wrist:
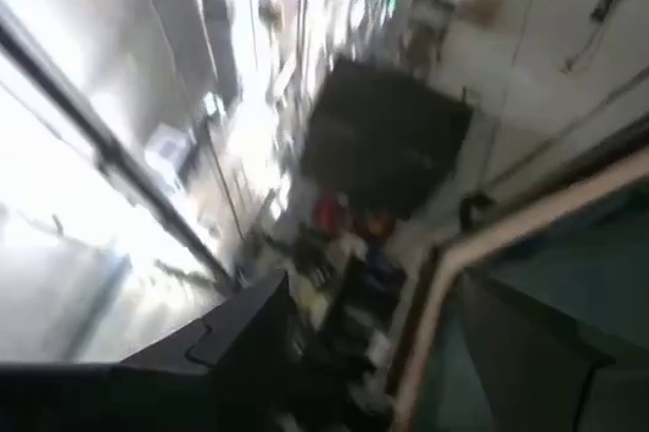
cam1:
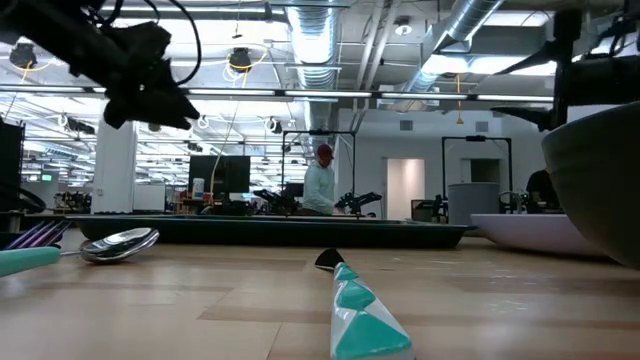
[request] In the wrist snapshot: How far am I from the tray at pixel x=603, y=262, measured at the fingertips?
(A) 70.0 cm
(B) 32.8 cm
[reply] (B)
